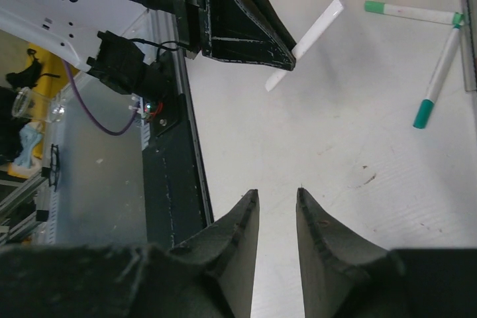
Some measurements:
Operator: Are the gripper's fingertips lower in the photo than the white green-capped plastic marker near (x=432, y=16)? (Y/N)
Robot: Y.
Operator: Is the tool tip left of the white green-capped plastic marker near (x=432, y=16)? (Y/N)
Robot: Y.
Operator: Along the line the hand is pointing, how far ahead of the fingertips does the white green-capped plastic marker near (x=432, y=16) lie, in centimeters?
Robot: 26
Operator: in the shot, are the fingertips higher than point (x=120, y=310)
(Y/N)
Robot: Y.
